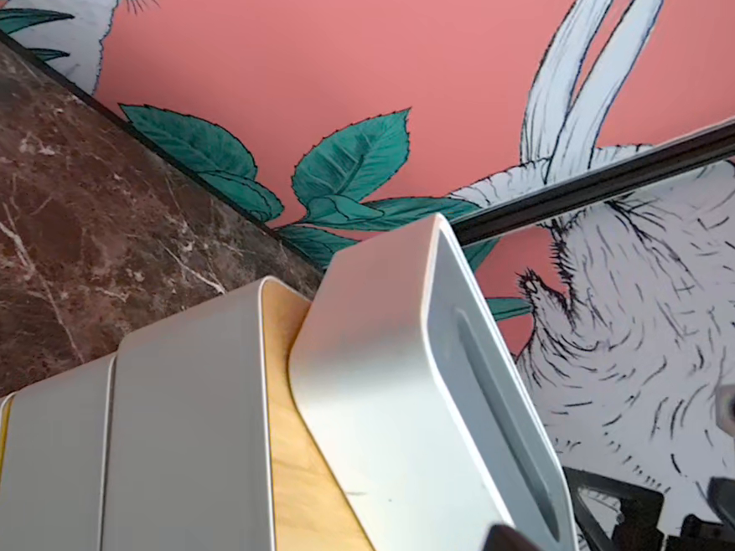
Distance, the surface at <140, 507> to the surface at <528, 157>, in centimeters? 78.0 centimeters
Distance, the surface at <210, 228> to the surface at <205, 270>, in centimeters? 6.4 centimeters
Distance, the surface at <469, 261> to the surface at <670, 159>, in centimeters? 28.7 centimeters
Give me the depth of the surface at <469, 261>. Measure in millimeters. 1008 millimeters
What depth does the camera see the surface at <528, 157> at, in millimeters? 900 millimeters
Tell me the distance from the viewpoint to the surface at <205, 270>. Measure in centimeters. 68.7 centimeters
